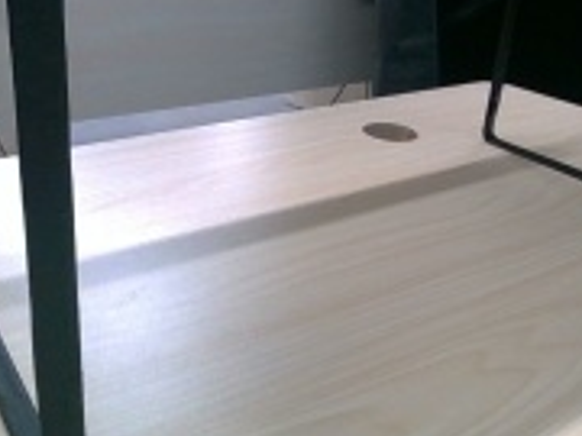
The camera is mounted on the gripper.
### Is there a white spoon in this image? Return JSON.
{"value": false}

### Locate a shelf leg with one point. Return JSON.
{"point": [46, 218]}

